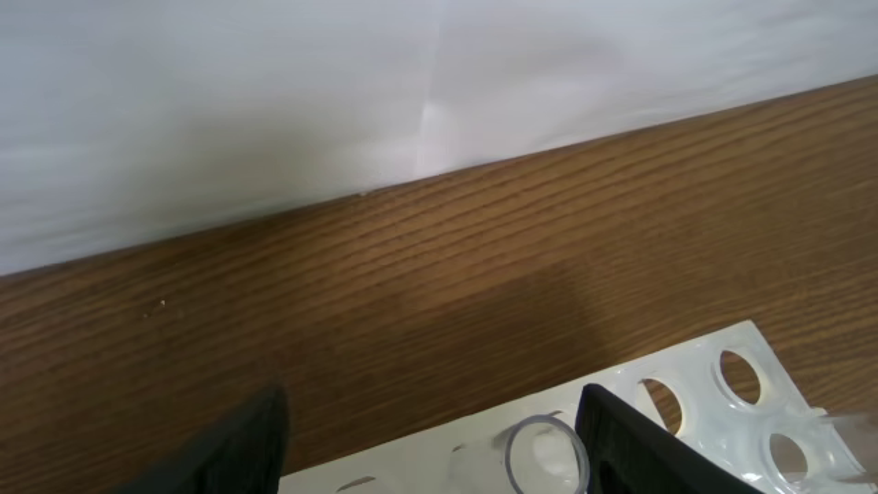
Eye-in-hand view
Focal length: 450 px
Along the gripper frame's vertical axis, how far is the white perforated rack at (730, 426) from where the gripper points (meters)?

down 0.029 meters

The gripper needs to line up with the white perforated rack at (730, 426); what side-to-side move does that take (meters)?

right 0.086 meters

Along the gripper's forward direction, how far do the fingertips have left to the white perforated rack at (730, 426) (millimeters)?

roughly 27 millimeters

